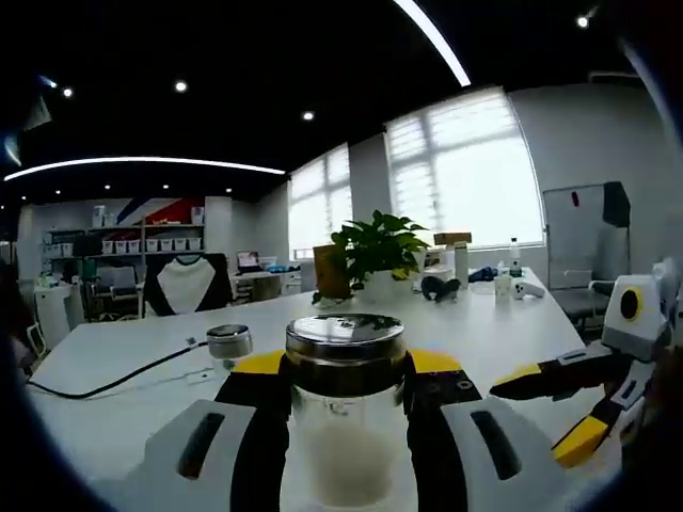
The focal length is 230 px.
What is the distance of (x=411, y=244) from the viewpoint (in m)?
0.853

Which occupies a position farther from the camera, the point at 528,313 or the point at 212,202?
the point at 212,202

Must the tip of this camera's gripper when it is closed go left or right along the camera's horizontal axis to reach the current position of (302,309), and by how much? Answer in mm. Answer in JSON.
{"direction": "left", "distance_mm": 175}

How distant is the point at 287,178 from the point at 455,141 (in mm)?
3368

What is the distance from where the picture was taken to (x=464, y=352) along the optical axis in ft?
1.158

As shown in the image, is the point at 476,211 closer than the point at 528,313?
No

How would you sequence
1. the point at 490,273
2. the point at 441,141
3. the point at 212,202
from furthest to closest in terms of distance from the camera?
the point at 212,202
the point at 441,141
the point at 490,273

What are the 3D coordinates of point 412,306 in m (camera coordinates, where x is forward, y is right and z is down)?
(0.756, 0.225, 0.187)

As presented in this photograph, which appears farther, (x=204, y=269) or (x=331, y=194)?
(x=331, y=194)

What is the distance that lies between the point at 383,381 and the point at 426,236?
8.219ft

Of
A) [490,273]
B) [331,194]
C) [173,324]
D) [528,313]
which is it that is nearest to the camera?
[528,313]

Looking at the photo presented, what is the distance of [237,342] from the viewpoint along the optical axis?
20.7 centimetres

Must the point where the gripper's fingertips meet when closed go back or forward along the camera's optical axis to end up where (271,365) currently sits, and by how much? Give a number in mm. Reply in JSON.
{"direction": "back", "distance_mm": 40}

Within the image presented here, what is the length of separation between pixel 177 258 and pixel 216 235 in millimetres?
4129

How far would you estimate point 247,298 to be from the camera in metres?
3.777

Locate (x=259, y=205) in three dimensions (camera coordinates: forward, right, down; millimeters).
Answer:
(5171, -2201, -1196)

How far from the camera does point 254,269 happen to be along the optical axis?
3.105 m

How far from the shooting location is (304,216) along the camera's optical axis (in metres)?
4.017

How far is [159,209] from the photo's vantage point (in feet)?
11.804

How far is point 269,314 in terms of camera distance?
0.775m

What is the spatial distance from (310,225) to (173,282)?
3161 mm

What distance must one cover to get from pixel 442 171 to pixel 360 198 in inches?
47.26

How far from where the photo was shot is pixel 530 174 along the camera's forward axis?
153.3 cm

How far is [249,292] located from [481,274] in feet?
12.452

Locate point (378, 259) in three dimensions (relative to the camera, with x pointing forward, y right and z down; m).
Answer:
(0.867, 0.115, 0.024)

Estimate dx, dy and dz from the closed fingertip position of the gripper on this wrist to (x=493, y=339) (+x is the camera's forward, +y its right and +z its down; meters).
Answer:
(0.250, 0.307, 0.130)

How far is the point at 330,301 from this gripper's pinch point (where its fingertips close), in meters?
0.870
